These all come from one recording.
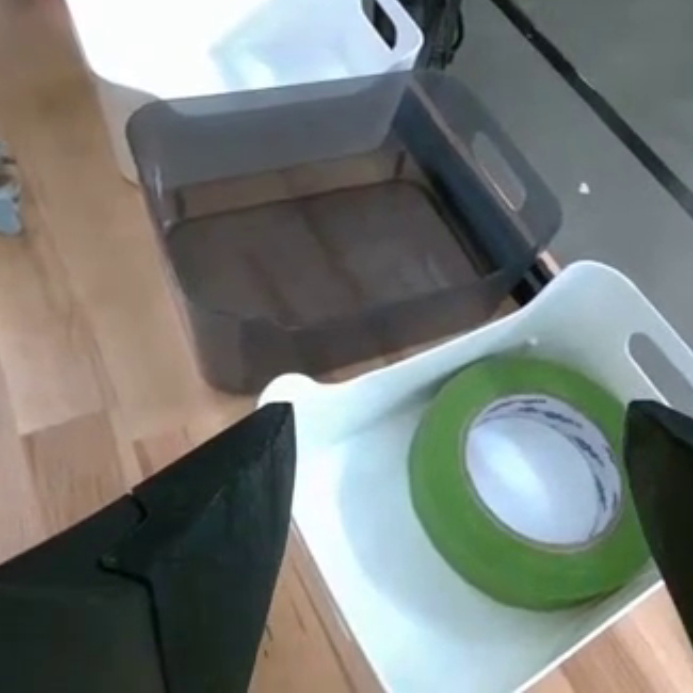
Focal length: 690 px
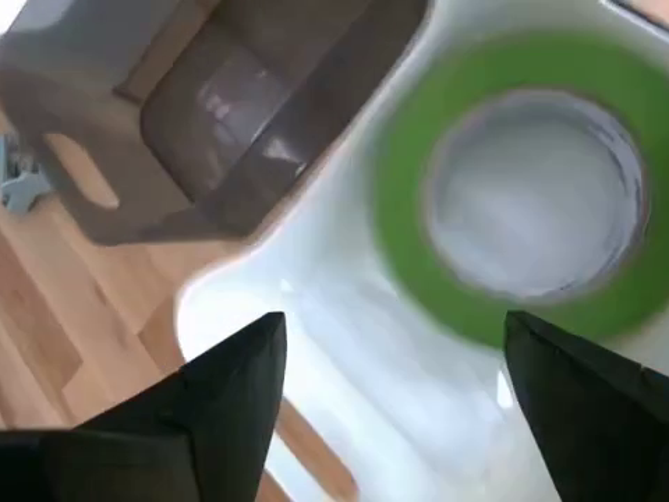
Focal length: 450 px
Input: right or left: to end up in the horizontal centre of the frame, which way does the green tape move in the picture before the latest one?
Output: Left.
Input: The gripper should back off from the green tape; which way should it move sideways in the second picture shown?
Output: Left.
